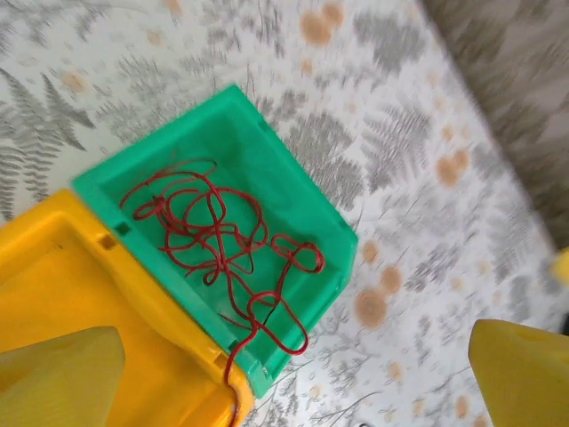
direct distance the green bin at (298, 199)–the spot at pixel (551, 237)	536 mm
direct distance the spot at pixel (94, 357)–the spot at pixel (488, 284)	471 mm
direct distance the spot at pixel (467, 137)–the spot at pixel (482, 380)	467 mm
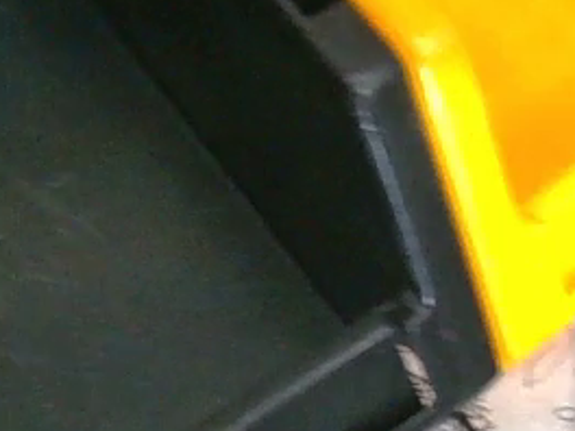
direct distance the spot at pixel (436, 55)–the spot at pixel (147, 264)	90 mm
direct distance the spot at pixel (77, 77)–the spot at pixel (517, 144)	105 mm
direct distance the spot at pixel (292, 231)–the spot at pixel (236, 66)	39 mm
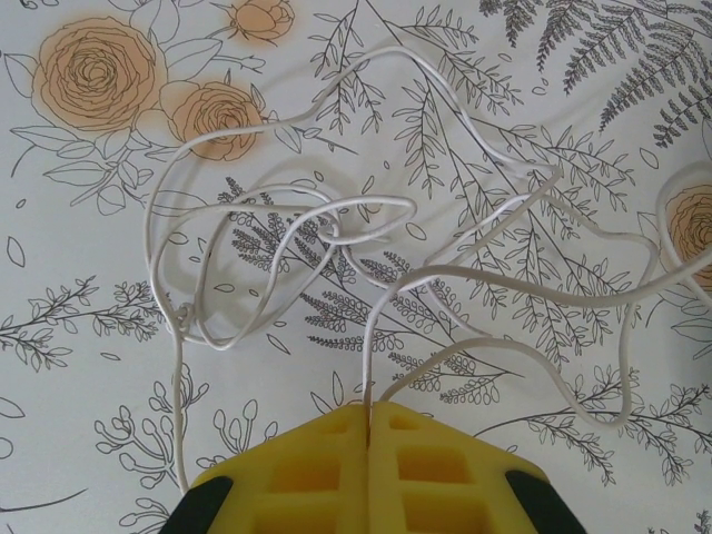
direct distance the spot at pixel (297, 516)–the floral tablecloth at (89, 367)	98 mm
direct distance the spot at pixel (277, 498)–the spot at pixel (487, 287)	102 mm
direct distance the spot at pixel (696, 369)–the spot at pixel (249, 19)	193 mm
